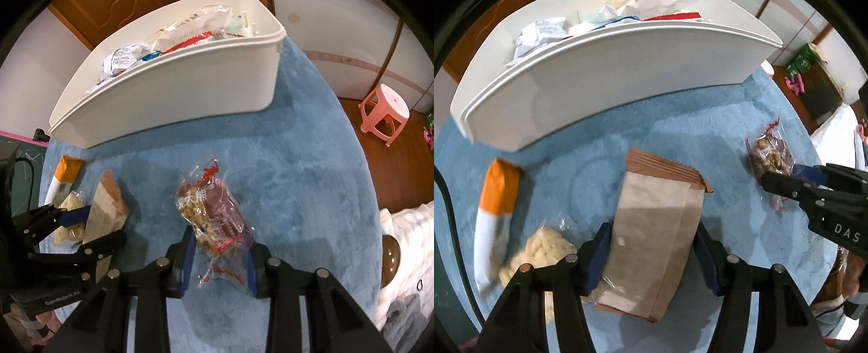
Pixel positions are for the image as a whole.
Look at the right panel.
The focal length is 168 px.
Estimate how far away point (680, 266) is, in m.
0.094
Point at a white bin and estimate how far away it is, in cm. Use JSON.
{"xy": [607, 70], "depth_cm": 8.3}
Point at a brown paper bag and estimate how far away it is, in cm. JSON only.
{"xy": [659, 231], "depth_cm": 9.6}
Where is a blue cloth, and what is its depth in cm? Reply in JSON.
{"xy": [732, 130], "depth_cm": 13.7}
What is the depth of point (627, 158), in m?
0.106
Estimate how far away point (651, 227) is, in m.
0.097
